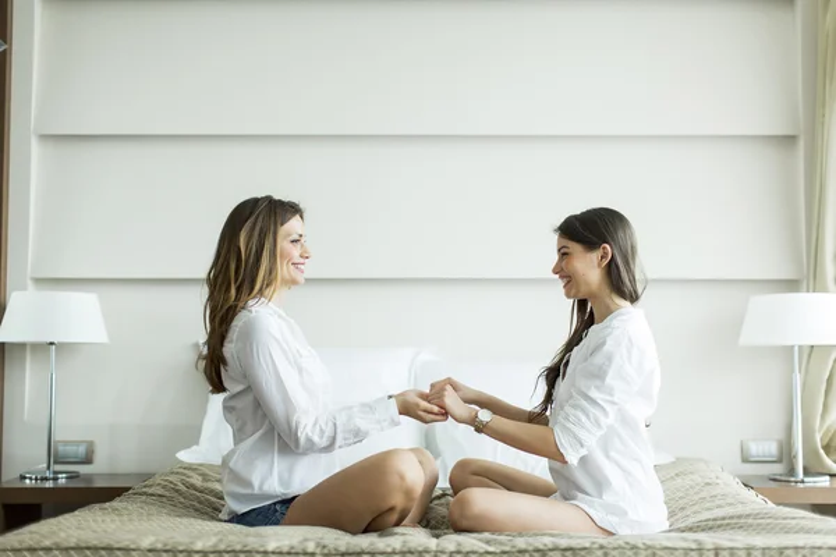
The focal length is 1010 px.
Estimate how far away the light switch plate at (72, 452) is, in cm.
374.8
